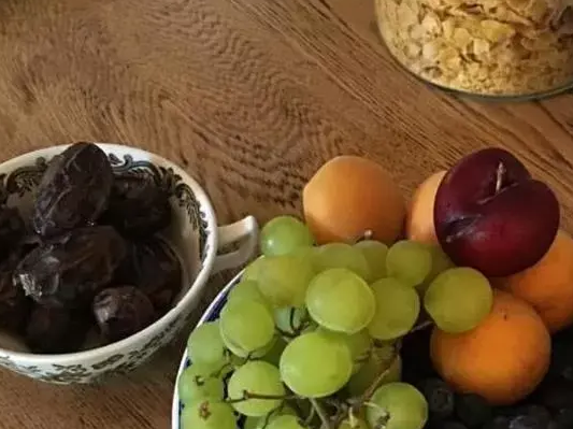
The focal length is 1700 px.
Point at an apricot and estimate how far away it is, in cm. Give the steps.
Position in the image: (496, 353)
Edges: (439, 372), (549, 333)
Span in the image = √((549 − 439)² + (372 − 333)²) = 117 px
Actual span ≈ 4.7 cm
Distance = focal length × actual span / span in the image = 1700 × 4.7 / 117 = 68.3 cm
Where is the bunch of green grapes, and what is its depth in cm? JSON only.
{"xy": [319, 360], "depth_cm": 63.6}
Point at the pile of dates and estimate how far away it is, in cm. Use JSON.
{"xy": [65, 256], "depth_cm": 70.1}
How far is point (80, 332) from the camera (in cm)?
72.9
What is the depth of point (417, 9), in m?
0.82
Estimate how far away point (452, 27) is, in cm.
82.2
